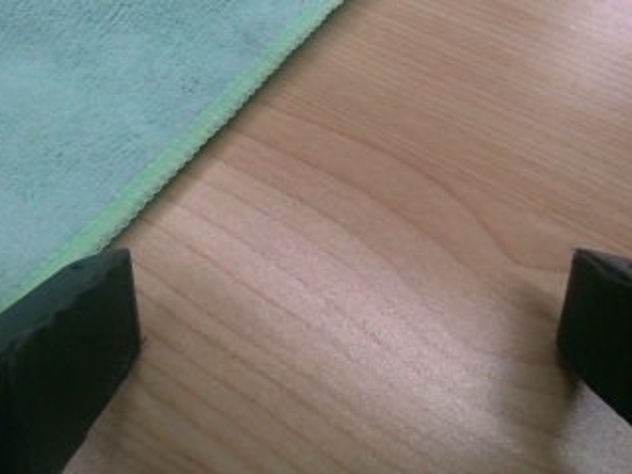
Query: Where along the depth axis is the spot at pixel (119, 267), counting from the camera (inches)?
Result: 3.0 in
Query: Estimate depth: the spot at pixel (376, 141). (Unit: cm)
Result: 12.0 cm
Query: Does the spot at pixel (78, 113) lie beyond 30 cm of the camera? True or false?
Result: false
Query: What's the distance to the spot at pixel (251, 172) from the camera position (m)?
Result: 0.116 m
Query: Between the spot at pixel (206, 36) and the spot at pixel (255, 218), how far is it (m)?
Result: 0.066 m
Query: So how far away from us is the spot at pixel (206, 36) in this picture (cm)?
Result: 13.4 cm
